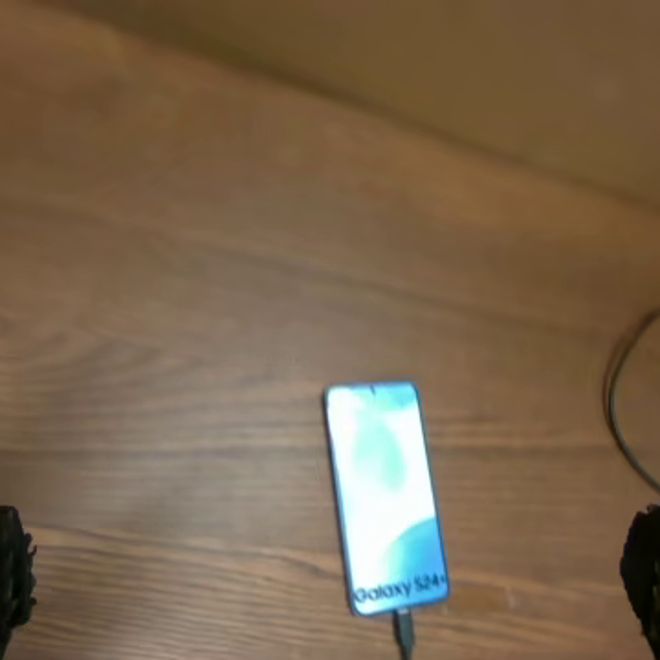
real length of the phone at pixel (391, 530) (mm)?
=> 157 millimeters
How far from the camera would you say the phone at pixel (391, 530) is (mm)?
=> 424 millimeters
